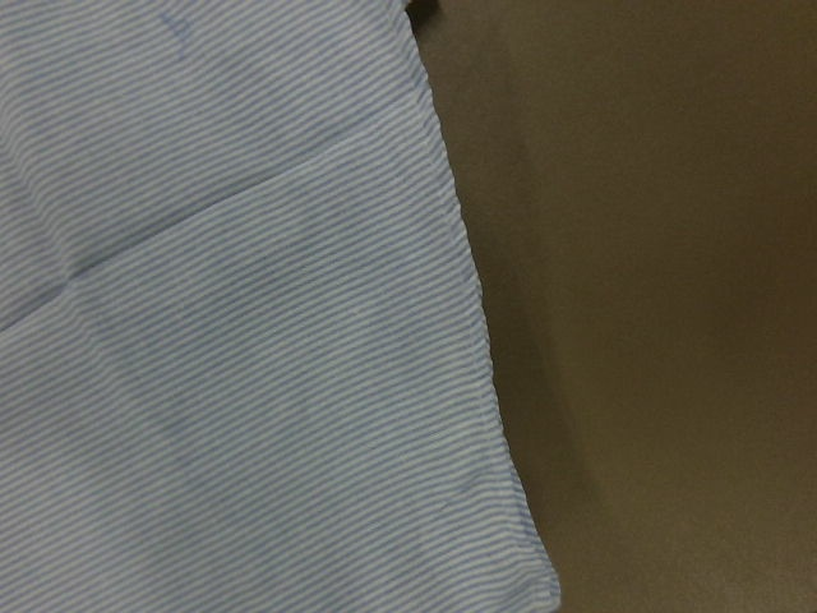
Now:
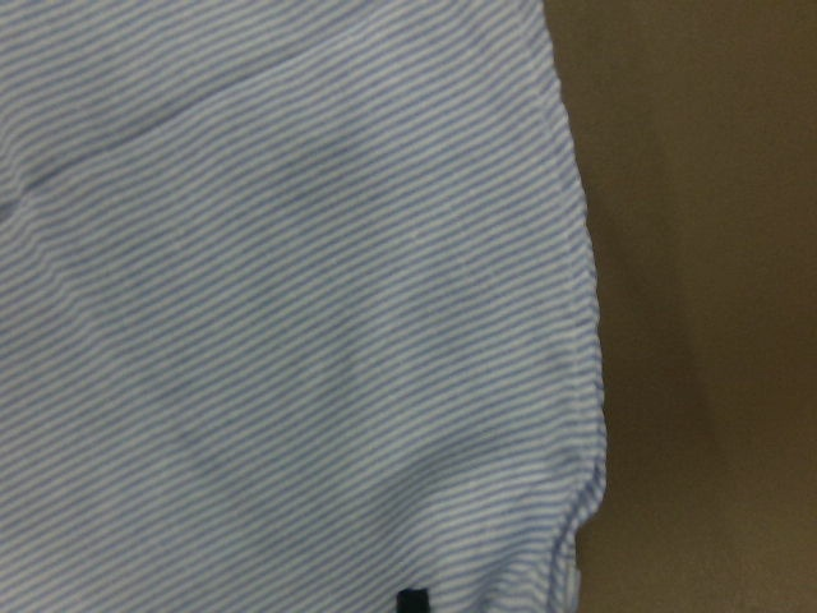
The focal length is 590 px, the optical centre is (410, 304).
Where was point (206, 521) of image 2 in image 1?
[209, 527]
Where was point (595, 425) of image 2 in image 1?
[504, 449]
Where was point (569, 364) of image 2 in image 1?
[484, 403]
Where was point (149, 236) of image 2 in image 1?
[165, 312]
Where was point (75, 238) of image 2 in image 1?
[110, 314]
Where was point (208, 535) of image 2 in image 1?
[211, 538]
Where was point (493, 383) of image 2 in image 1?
[426, 418]
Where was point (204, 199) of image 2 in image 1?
[206, 283]
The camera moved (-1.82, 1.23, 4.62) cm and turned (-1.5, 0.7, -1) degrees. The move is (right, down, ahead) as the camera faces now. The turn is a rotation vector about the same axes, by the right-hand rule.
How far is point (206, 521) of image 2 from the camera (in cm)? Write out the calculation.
Match in image 1: (209, 527)
Lens distortion: small
With the camera's turn undone = (209, 527) rotated by (1.5, -0.7, 1) degrees = (199, 507)
Disparity in y = 507 − 521 = -14 px
Pixels from centre = 507 − 304 = 203 px
Depth = (focal length × move down − pixels from centre × move ahead) ÷ disparity = (590 × 1.23 − 203 × 4.62) ÷ (-14) = (725.7 − 937.86) ÷ (-14) = -212.16 ÷ (-14) = 15.2 cm
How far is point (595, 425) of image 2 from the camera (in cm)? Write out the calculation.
Match in image 1: (504, 449)
Lens distortion: small
With the camera's turn undone = (504, 449) rotated by (1.5, -0.7, 1) degrees = (494, 434)
Disparity in x = 494 − 595 = -101 px
Pixels from centre = 494 − 410 = 84 px
Depth = (focal length × move right − pixels from centre × move ahead) ÷ disparity = (590 × (-1.82) − 84 × 4.62) ÷ (-101) = (-1073.8 − 388.08) ÷ (-101) = -1461.88 ÷ (-101) = 14.5 cm
